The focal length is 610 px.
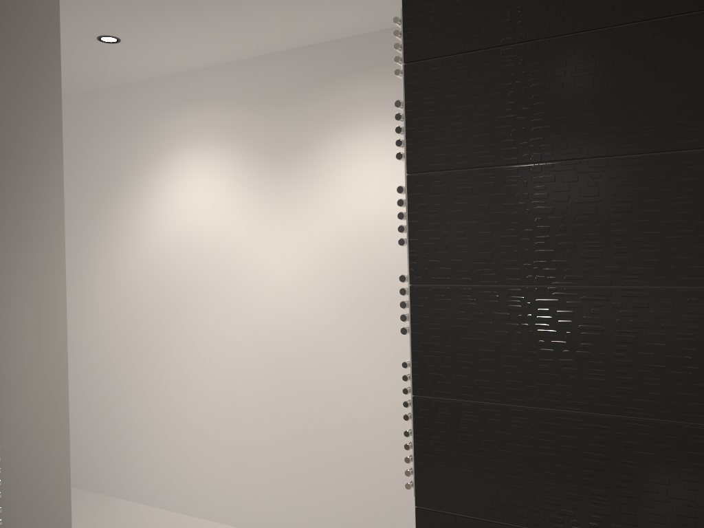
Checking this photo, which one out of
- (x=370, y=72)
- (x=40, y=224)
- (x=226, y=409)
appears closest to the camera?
(x=40, y=224)

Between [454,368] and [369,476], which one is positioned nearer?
[454,368]

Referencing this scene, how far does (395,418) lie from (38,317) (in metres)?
1.63

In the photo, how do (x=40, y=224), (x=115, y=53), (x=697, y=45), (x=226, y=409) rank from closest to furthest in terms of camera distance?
(x=697, y=45)
(x=40, y=224)
(x=115, y=53)
(x=226, y=409)

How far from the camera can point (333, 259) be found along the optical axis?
3.02m

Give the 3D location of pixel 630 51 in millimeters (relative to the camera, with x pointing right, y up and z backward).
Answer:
(593, 410, -1295)

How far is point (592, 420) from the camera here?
1337 mm

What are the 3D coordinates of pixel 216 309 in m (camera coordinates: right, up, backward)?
(-0.75, -0.36, -3.37)

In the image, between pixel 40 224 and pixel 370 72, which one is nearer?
pixel 40 224

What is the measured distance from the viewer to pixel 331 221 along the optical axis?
302 cm

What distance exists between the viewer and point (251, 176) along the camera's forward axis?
10.7ft

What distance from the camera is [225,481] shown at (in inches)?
132

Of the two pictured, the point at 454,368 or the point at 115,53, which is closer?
the point at 454,368

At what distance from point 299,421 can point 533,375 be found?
1953mm

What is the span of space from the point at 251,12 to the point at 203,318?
1.67m

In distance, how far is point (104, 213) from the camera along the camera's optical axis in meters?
3.79

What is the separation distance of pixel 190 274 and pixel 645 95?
8.89ft

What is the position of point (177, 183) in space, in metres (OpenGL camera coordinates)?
(-1.00, 0.35, -3.50)

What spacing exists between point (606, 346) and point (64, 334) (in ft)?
5.36

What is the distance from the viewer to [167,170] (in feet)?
11.6

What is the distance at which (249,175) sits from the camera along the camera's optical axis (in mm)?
3256

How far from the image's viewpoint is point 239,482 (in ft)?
10.8

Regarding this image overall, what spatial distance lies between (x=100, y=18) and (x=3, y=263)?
1.34 meters
